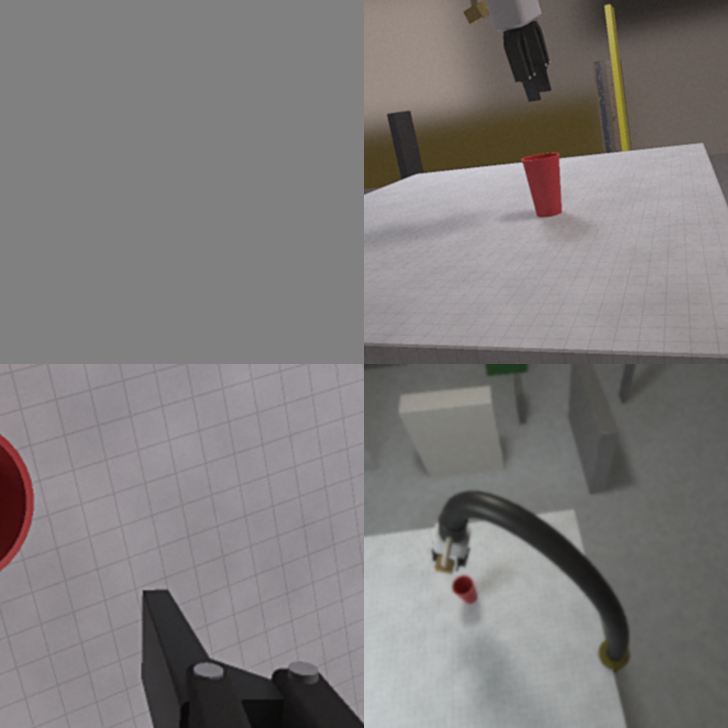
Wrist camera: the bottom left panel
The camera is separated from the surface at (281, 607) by 446 millimetres.
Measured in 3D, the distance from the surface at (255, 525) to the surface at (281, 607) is 61 millimetres.
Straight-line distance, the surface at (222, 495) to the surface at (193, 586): 59 millimetres.
